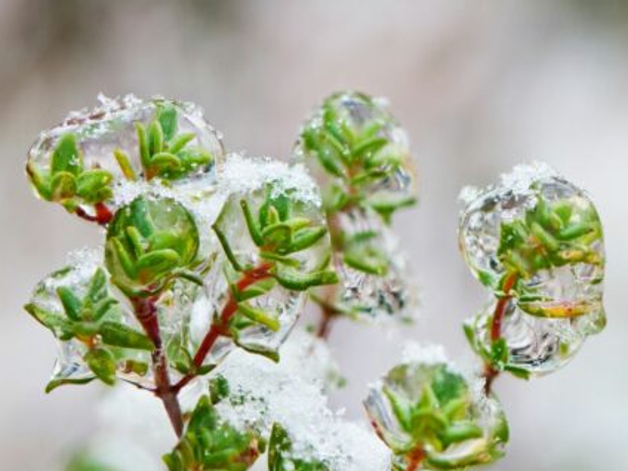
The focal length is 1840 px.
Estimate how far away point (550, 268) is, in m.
0.18
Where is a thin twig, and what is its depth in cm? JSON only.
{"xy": [222, 323], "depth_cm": 17.7}
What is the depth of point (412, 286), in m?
0.22
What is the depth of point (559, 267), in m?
0.18
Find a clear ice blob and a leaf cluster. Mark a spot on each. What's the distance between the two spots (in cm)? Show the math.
Clear ice blob: pixel (265, 254), depth ≈ 17.1 cm
Leaf cluster: pixel (440, 418), depth ≈ 16.3 cm
Gap across the image ≈ 2.1 cm
Depth gap = 17.1 − 16.3 = 0.8 cm
Straight-line distance = √(gap across the image² + depth gap²) = √(2.1² + 0.8²) = 2.2 cm
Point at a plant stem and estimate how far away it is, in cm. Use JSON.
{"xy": [175, 418], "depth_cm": 18.1}
